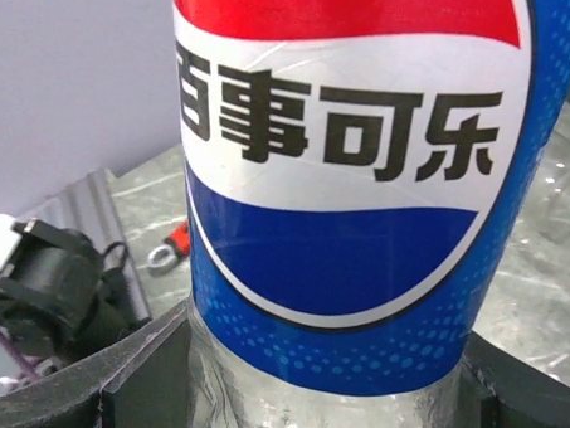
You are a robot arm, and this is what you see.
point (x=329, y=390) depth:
9.1 cm
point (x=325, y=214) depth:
7.4 cm
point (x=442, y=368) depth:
9.1 cm
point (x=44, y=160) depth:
70.8 cm
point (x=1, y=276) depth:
39.9 cm
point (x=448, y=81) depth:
6.3 cm
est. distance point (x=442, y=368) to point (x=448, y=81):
5.2 cm
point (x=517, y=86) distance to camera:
6.5 cm
